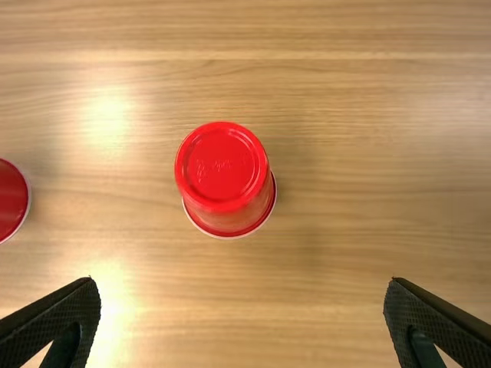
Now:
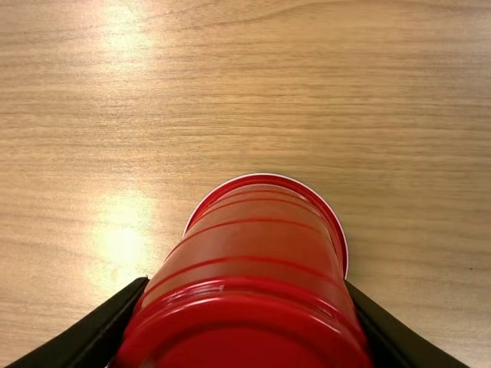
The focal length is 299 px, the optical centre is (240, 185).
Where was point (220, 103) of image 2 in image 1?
[205, 112]
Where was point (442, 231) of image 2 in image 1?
[324, 172]
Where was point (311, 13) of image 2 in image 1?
[250, 70]
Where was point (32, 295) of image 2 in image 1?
[88, 226]
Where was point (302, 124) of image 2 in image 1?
[248, 121]
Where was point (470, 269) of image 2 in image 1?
[342, 192]
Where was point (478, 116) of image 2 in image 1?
[333, 115]
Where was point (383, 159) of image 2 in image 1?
[290, 137]
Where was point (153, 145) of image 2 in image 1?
[169, 134]
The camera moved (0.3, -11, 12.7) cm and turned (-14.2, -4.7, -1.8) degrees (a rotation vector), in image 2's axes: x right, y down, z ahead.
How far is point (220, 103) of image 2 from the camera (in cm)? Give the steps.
Match in image 1: (205, 112)
Lens distortion: small
Corrected for the turn = (205, 112) rotated by (14.2, 4.7, 1.8) degrees = (231, 26)
Shift in y = 26 - 103 = -77 px
Pixels from centre = 26 - 185 = -159 px
Depth = (focal length · move down - pixels from centre · move ahead) / shift = (299 · (-11) - (-159) · 12.7) / (-77) = (-3289 - (-2019.3)) / (-77) = -1269.7 / (-77) = 16.5 cm
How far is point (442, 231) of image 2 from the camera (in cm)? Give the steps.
Match in image 1: (324, 172)
Lens distortion: small
Corrected for the turn = (324, 172) rotated by (14.2, 4.7, 1.8) degrees = (357, 97)
Shift in y = 97 - 231 = -134 px
Pixels from centre = 97 - 185 = -88 px
Depth = (focal length · move down - pixels from centre · move ahead) / shift = (299 · (-11) - (-88) · 12.7) / (-134) = (-3289 - (-1117.6)) / (-134) = -2171.4 / (-134) = 16.2 cm
